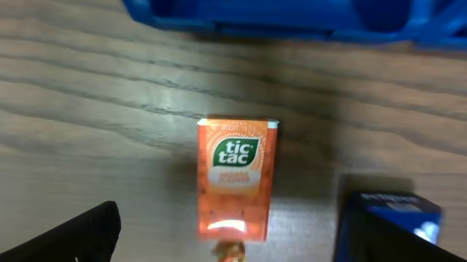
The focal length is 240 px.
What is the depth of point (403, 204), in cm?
11.6
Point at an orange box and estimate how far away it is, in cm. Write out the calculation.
Position in the image: (237, 140)
Edges: (198, 178), (271, 180)
Size in the image = √((271 − 198)² + (180 − 178)²) = 73 px
True size ≈ 3.7 cm
Depth = focal length × true size ÷ size in the image = 240 × 3.7 ÷ 73 = 12.2 cm
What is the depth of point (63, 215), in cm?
13.6
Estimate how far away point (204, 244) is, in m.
0.137
